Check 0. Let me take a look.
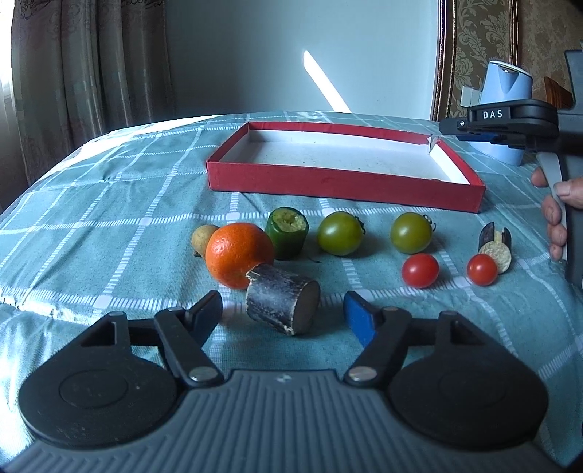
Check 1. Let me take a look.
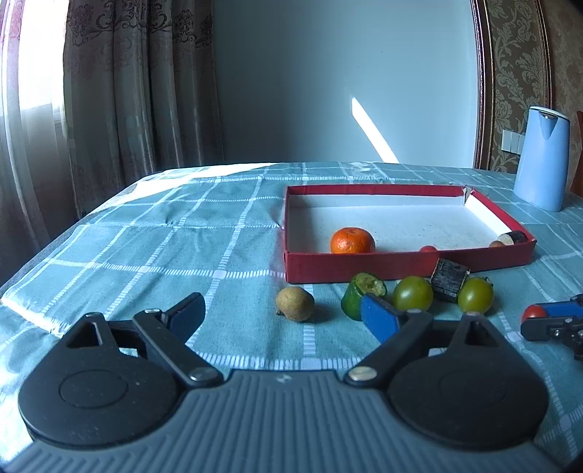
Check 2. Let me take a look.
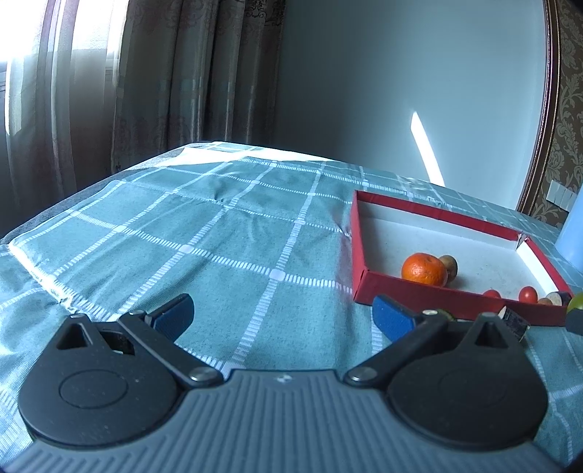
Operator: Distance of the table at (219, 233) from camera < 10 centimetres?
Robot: nope
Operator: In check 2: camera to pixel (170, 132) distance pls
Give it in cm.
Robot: about 79.9 centimetres
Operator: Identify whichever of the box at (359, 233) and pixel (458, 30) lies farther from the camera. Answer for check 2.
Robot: pixel (458, 30)
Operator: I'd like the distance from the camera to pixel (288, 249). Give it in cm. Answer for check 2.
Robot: about 27.3 centimetres
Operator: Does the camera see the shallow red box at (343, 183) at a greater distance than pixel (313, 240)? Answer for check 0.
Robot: yep
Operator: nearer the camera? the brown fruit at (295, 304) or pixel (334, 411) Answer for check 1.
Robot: pixel (334, 411)
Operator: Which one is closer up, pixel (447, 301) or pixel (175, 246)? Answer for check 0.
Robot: pixel (447, 301)
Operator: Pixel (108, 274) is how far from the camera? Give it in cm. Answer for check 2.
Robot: about 19.5 centimetres
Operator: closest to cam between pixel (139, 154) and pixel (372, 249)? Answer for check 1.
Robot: pixel (372, 249)
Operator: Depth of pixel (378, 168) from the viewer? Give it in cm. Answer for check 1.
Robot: about 63.1 centimetres
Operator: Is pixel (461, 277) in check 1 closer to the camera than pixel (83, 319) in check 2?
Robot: nope
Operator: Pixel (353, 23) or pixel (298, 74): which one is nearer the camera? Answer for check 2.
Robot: pixel (353, 23)
